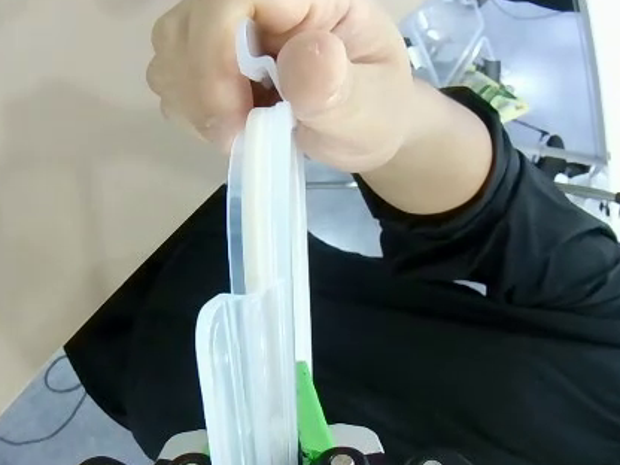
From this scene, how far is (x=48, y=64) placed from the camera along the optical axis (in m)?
0.440

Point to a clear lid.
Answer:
(264,355)

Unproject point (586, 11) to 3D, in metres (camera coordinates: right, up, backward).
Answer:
(1.009, 0.812, -1.686)

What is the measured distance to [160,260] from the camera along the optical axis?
597 mm

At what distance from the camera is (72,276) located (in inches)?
19.39

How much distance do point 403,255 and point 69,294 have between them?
0.321 metres

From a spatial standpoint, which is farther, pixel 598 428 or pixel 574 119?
pixel 574 119

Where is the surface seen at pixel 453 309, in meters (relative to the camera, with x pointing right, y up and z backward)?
(0.127, -0.066, -0.464)

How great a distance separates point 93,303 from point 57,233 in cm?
8.3

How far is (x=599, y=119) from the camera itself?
193.5cm

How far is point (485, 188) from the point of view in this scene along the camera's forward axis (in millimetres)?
393

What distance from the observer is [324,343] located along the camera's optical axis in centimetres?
48.2

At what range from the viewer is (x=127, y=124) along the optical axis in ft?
1.668

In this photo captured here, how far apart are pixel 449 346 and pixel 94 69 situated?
0.409 m

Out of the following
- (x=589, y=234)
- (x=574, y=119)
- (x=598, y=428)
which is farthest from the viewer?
(x=574, y=119)

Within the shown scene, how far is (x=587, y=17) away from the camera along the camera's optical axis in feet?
5.559

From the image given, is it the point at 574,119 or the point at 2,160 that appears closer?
the point at 2,160

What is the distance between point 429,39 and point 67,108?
1997 mm
